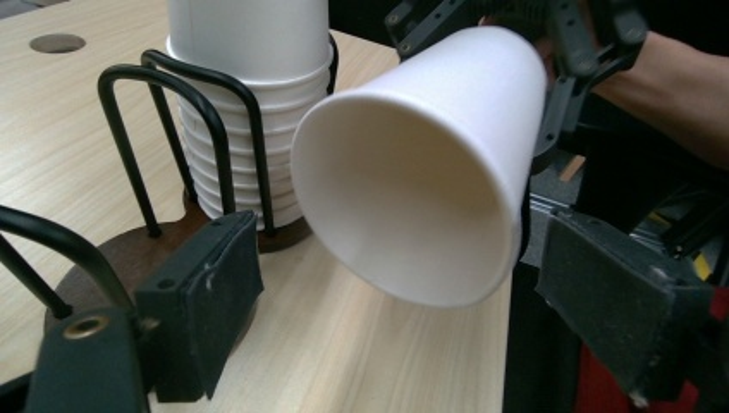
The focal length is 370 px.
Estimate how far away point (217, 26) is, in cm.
16.6
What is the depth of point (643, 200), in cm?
41.2
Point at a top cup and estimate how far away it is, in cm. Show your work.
Pixel: (253, 38)
Edges: (171, 40), (327, 40)
Size in the image = 327 - 171 = 156 px
Actual size ~ 7.6 cm
Depth = focal length * actual size / size in the image = 370 * 7.6 / 156 = 18.0 cm
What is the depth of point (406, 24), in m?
0.202
